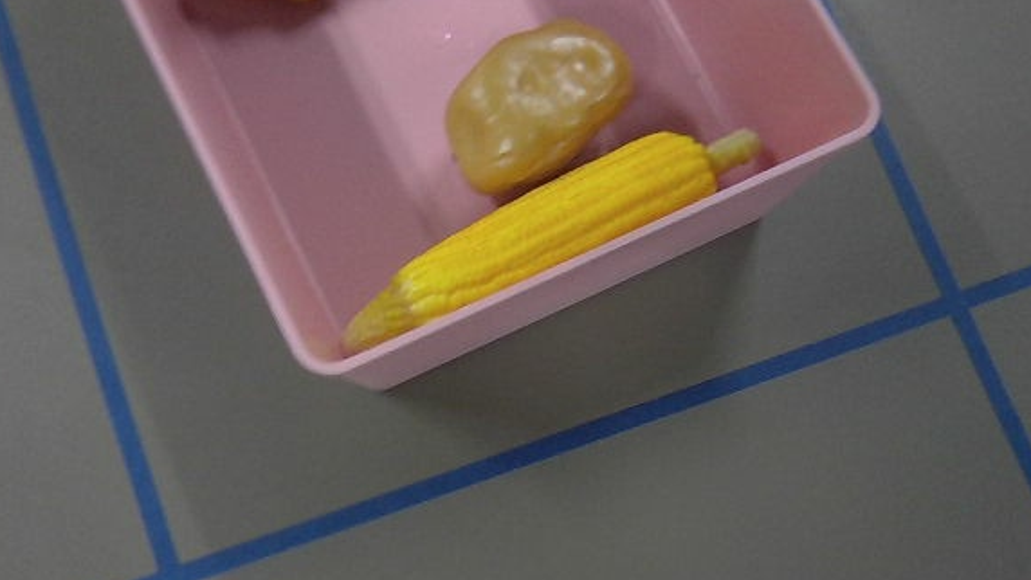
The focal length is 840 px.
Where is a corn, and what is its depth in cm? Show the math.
Position in the image: (658, 173)
Opposite edges: (356, 313), (749, 132)
Size in the image = √((749 - 356)² + (313 - 132)²) = 433 px
Actual size ≈ 20.0 cm
Distance from the camera = focal length · actual size / size in the image = 840 · 20.0 / 433 = 38.8 cm
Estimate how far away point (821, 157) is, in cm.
32.3
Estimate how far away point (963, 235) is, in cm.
42.4
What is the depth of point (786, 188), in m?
0.358
